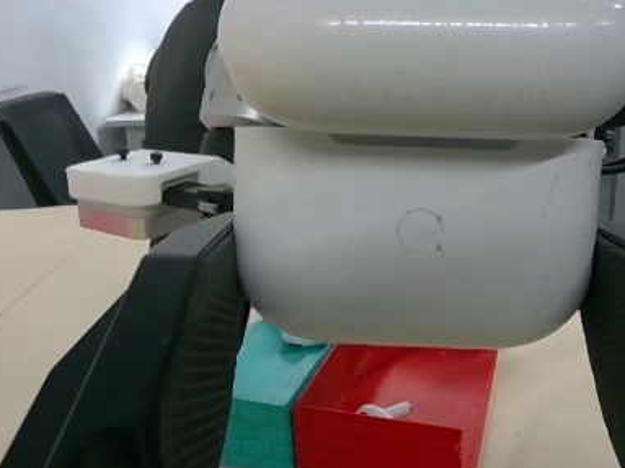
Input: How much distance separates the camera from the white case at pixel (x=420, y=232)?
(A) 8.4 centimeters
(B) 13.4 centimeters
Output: A
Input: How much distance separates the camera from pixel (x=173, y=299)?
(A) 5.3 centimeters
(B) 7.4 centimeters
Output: B
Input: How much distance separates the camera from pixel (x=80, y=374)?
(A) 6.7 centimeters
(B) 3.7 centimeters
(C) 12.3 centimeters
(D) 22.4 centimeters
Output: A
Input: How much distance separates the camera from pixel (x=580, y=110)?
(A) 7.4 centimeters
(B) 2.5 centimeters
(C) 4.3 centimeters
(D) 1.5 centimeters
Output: A
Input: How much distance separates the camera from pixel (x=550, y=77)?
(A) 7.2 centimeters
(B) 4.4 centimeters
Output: A
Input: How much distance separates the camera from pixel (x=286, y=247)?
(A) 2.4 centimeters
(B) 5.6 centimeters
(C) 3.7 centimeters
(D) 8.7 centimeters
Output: D
